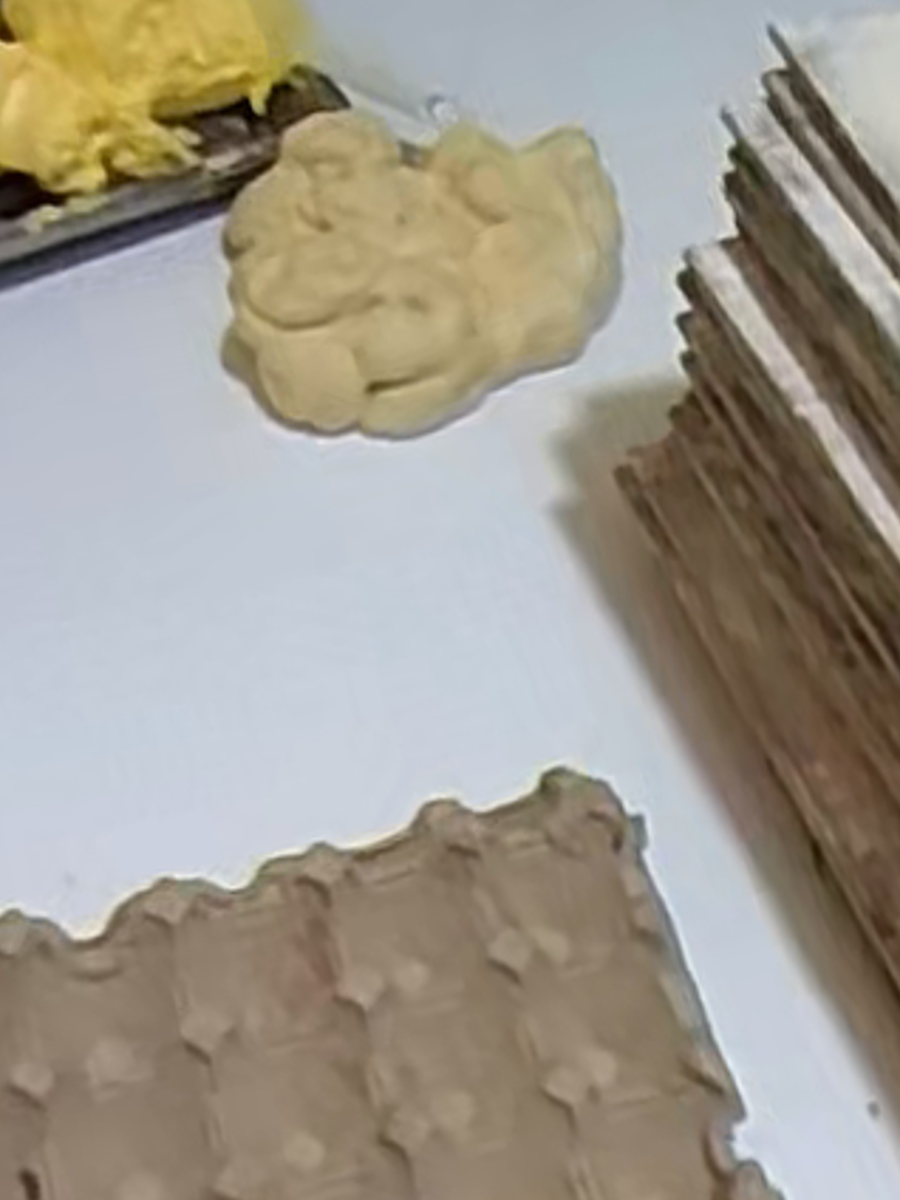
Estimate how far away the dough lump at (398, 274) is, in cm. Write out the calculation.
Edge pixels: (225, 269), (621, 269)
Physical span ≈ 18.6 cm
Apparent span = 621 - 225 = 396 px
Focal length ≈ 1970 px
Depth = focal length × physical span / apparent span = 1970 × 18.6 / 396 = 92.5 cm
